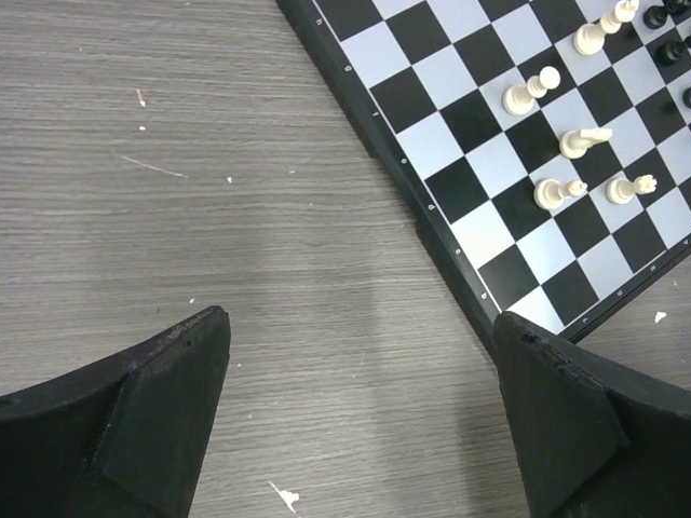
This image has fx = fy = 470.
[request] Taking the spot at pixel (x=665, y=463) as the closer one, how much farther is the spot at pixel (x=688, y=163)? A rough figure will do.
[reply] 0.25 m
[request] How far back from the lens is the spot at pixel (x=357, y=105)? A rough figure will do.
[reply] 0.27 m
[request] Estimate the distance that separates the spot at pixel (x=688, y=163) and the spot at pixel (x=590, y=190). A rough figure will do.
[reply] 0.08 m
